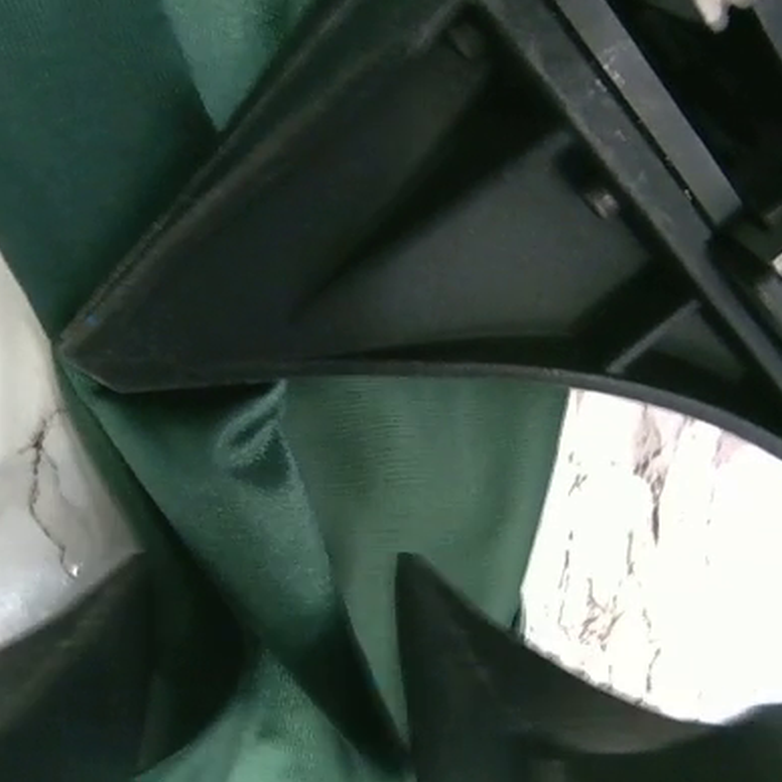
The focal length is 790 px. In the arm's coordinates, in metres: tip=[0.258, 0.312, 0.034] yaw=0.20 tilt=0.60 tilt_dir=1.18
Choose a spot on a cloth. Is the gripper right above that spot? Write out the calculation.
Cloth: at (71, 99)
Going straight down, the gripper lands at: (272, 567)
Offset right in the image ≈ -0.026 m
Offset up in the image ≈ 0.082 m
Image right, in the arm's axes = (cos(yaw), sin(yaw)) = (cos(0.20), sin(0.20)) = (0.980, 0.199)
Image up, in the arm's axes = (-sin(yaw), cos(yaw)) = (-0.199, 0.980)
Move = offset right * image right + offset up * image up = -0.026 * (0.980, 0.199) + 0.082 * (-0.199, 0.980) = (-0.042, 0.075) m
Target = tip + move = (0.258, 0.312) + (-0.042, 0.075) = (0.216, 0.387) m
Distance to move = sqrt((-0.042)^2 + 0.075^2) = 0.086 m
Lined up (within 0.02 m)? 0.086 >= 0.02, so no
